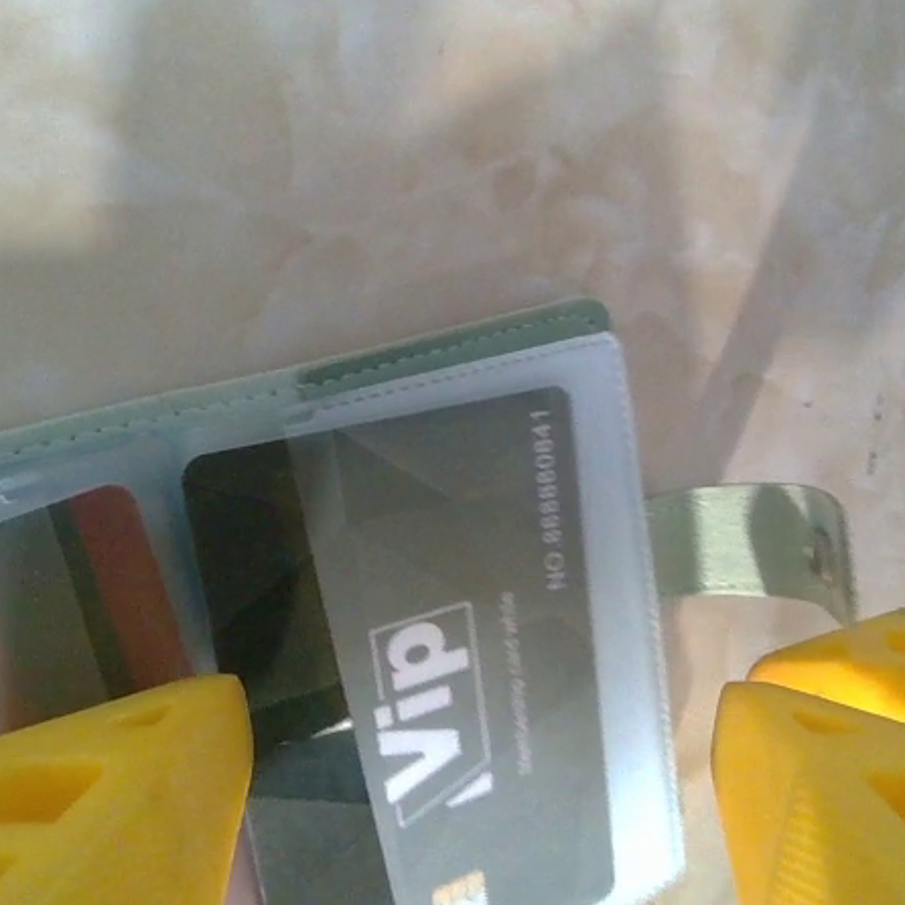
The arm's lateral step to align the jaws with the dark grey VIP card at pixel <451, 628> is 4 millimetres left.
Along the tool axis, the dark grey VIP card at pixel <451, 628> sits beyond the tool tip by 18 millimetres.
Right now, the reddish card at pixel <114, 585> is 45 millimetres from the gripper tips.
